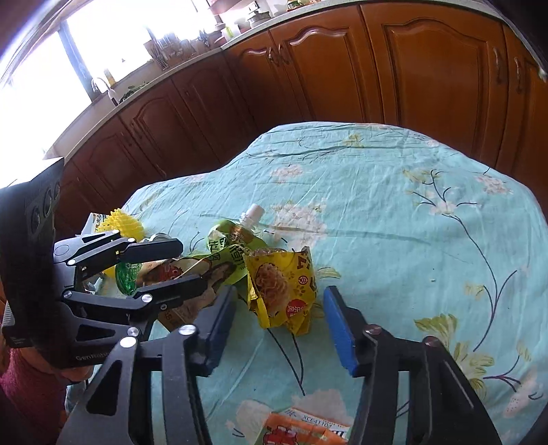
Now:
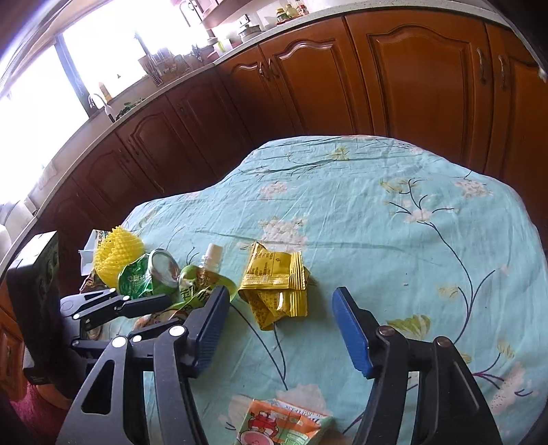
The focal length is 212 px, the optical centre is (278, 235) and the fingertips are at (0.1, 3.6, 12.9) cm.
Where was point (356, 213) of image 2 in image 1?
[378, 201]
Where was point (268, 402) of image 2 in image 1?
[286, 414]
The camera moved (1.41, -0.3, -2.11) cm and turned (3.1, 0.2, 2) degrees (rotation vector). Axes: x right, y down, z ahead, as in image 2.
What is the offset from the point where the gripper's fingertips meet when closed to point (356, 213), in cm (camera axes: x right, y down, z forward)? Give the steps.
Match in image 1: (378, 201)
Lens distortion: too large to triangulate
Estimated depth ≈ 20.8 cm
Right of the camera ≈ 8.1 cm
Down from the camera ≈ -2.2 cm
From the fingertips = (right, down, depth) − fingertips = (8.1, -2.2, 20.8) − (0.1, 3.6, 12.9) = (8.0, -5.8, 7.9) cm
Between the fingers? no
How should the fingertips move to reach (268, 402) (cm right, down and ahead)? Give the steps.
Match in image 1: (286, 414)
Lens distortion: too large to triangulate
Estimated depth ≈ 12.0 cm
Right of the camera ≈ -0.7 cm
Down from the camera ≈ 12.4 cm
From the fingertips = (right, down, depth) − fingertips = (-0.7, 12.4, 12.0) − (0.1, 3.6, 12.9) = (-0.8, 8.8, -0.9) cm
Between the fingers? no
